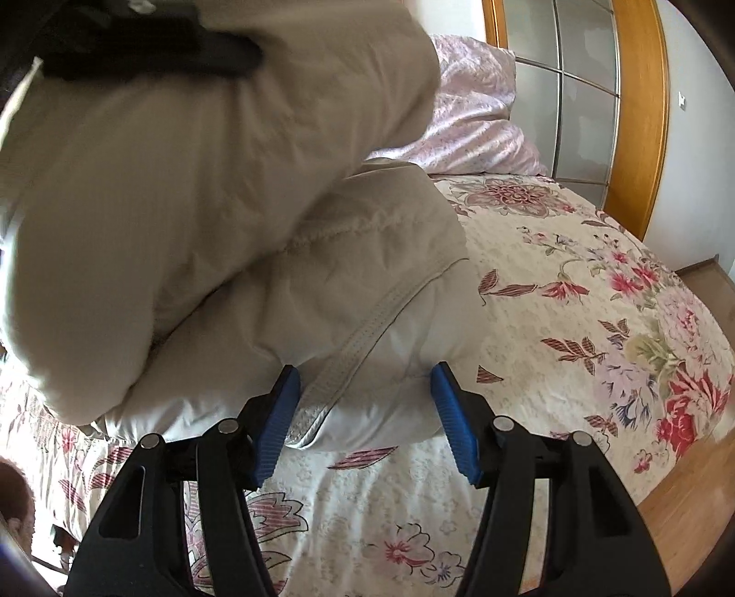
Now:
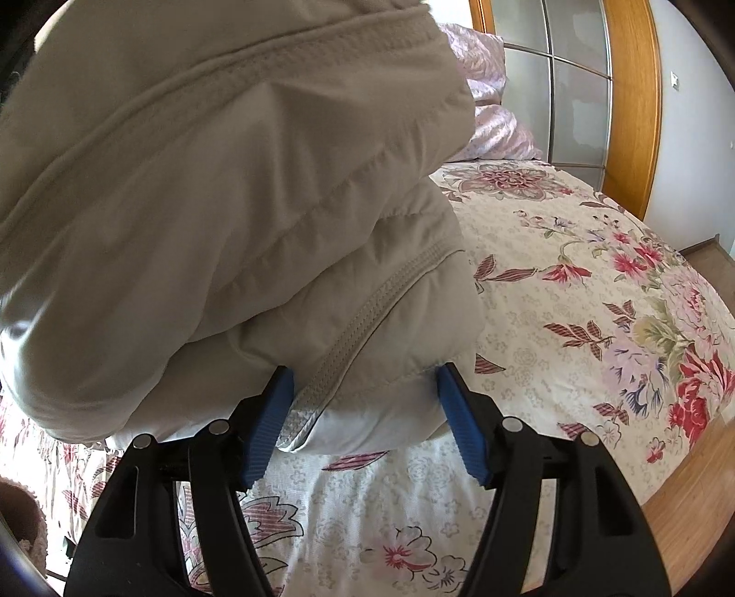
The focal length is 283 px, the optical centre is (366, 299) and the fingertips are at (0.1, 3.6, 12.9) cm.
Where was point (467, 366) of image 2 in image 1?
[470, 375]
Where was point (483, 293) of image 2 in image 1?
[485, 306]
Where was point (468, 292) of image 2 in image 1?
[472, 299]
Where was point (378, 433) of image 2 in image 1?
[383, 431]
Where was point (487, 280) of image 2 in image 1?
[489, 294]
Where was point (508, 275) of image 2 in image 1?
[509, 290]
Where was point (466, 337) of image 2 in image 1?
[468, 342]
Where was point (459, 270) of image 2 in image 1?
[463, 277]
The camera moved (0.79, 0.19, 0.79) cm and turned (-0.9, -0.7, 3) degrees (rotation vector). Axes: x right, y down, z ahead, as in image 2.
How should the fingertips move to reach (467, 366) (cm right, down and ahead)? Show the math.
Match in image 1: (470, 375)
Lens distortion: too large to triangulate
Depth ≈ 11.8 cm
Right of the camera ≈ 4.5 cm
Down from the camera ≈ 3.0 cm
From the fingertips = (right, down, depth) - fingertips = (4.5, 3.0, 11.8) - (0.1, 3.6, 12.9) = (4.4, -0.6, -1.1) cm
Between the fingers? maybe
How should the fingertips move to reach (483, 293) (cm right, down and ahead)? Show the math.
Match in image 1: (485, 306)
Lens distortion: small
With the camera's turn undone = (485, 306) rotated by (0.9, 0.7, -3) degrees = (489, 295)
Shift in x = 489 - 483 = 6 px, too small to triangulate
Depth ≈ 19.0 cm
Right of the camera ≈ 8.4 cm
Down from the camera ≈ -0.4 cm
From the fingertips = (right, down, depth) - fingertips = (8.4, -0.4, 19.0) - (0.1, 3.6, 12.9) = (8.3, -4.0, 6.1) cm
Between the fingers? no
